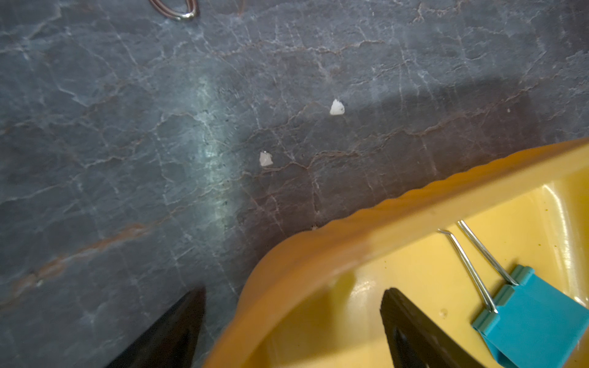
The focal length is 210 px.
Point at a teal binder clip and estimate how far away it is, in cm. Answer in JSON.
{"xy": [530, 325], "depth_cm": 12.1}
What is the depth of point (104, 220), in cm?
9.2
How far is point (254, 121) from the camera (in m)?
0.106
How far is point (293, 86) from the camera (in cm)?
11.1
